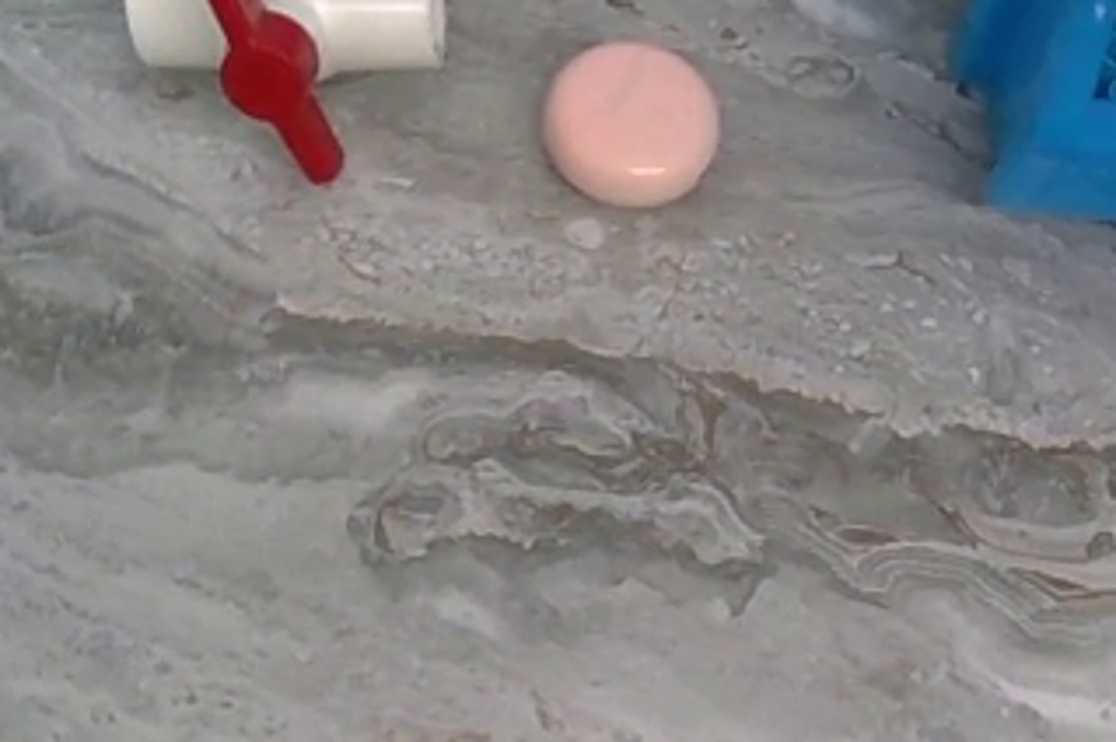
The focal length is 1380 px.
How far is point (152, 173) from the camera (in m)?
0.372
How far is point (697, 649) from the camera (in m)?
0.346
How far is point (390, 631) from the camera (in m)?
0.337
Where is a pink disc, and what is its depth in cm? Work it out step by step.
Position in the image: (631, 124)
Opposite edges: (544, 126), (718, 126)
Span in pixels = 718 - 544 = 174 px
Actual span ≈ 4.8 cm
Distance from the camera = focal length · actual span / span in pixels = 1380 · 4.8 / 174 = 38.1 cm
